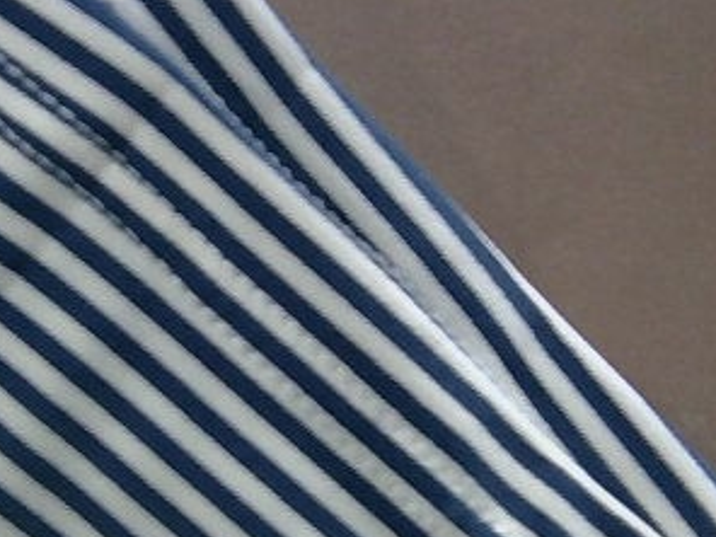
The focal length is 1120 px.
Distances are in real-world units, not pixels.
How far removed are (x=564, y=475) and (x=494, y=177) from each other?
4.1 cm

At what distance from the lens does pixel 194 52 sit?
15.4cm

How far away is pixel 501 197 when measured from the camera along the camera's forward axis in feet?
0.519

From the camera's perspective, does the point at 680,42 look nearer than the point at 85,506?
No

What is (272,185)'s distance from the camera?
0.151 meters

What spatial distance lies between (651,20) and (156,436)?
0.293 feet

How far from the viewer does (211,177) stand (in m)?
0.150

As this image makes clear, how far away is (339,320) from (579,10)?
55 mm

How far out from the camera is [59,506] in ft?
0.466

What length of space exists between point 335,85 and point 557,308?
43mm

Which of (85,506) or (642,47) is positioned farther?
(642,47)

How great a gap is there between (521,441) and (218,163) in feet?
0.179

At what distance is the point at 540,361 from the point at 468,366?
0.010m

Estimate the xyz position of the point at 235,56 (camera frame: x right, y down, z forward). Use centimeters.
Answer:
(-1.7, -2.9, 15.4)

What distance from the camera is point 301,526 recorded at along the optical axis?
0.477 feet

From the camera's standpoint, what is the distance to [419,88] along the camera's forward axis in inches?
6.28

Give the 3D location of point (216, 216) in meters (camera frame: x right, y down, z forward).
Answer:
(-0.019, -0.007, 0.150)

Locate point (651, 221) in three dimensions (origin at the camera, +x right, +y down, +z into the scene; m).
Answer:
(0.040, -0.006, 0.160)

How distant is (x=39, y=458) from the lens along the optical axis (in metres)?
0.142

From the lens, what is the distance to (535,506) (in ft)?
0.490
